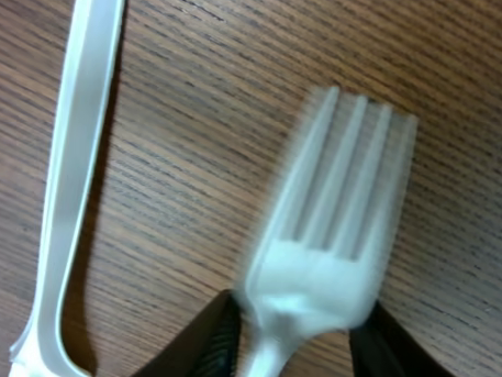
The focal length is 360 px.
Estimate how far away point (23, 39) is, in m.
0.081
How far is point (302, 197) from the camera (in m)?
0.086
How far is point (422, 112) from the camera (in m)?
0.078
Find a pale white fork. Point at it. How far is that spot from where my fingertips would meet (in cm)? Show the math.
Where the fingertips would meet: pixel (294, 306), depth ≈ 9.5 cm
Pale white fork: pixel (318, 261), depth ≈ 9.1 cm
Forward = object depth − fingertip depth = 9.1 − 9.5 = -0.4 cm
Right of the fingertips ≈ 0.6 cm
Down from the fingertips ≈ -1.3 cm
Straight-line distance = √(forward² + right² + down²) = √((-0.4)² + 0.6² + (-1.3)²) = 1.5 cm
